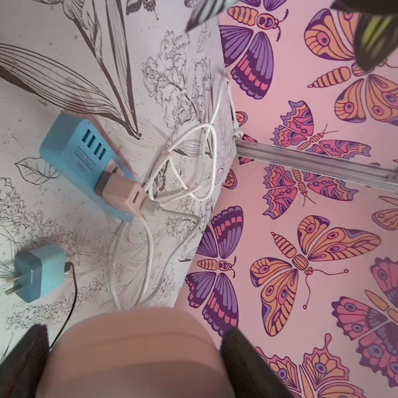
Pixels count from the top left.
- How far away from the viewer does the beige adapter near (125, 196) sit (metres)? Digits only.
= 0.261
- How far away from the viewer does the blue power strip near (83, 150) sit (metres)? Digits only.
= 0.244
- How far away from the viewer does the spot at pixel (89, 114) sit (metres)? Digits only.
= 0.278
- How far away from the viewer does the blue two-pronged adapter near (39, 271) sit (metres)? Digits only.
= 0.236
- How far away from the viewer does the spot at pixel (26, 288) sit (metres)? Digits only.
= 0.233
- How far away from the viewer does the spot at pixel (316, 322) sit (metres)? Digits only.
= 0.685
